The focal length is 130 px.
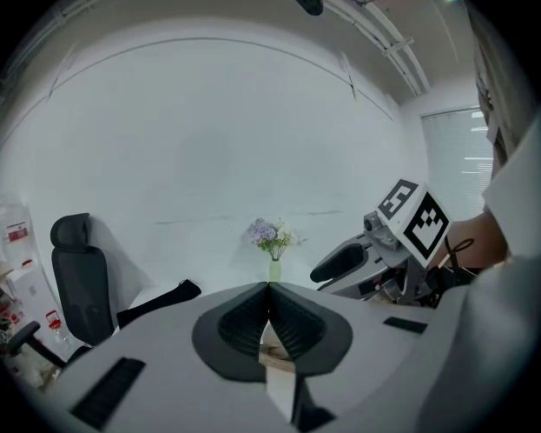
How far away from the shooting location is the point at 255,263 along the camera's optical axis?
0.619 metres

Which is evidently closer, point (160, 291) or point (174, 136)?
point (174, 136)

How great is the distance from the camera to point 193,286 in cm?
47.2

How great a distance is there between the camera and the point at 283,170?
600 mm

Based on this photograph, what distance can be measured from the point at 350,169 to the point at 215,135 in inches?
31.54

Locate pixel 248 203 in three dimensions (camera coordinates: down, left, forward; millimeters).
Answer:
(-56, 96, 569)

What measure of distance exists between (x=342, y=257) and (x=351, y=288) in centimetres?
7.4

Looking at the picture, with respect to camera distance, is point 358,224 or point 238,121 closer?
point 238,121

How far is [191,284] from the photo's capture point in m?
0.482

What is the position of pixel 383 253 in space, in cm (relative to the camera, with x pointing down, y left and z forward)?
(4.5, -13.8, 12.8)

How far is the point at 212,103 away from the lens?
1.447ft

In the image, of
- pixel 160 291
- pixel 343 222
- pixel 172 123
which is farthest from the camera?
pixel 343 222

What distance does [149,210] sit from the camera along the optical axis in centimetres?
42.5

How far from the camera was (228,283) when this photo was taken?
1.895 feet

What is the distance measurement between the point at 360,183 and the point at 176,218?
1.107 m

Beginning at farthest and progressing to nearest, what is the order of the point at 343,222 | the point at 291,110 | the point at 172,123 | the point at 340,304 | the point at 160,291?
1. the point at 343,222
2. the point at 291,110
3. the point at 160,291
4. the point at 172,123
5. the point at 340,304

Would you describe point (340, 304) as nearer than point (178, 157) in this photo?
Yes

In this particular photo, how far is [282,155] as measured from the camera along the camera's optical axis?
0.587m

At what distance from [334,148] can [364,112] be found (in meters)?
0.573

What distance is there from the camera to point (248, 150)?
0.533 meters

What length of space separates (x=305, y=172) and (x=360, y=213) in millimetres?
560

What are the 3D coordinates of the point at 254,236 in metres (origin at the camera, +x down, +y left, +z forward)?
(0.076, 0.060, 0.498)

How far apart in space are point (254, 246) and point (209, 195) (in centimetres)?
30.4
